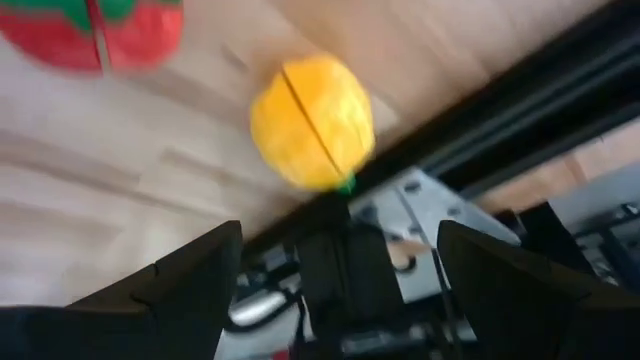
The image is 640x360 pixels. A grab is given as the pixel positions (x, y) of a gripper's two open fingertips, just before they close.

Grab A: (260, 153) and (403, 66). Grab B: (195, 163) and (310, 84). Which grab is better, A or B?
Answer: A

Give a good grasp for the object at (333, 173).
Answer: [[228, 123], [387, 87]]

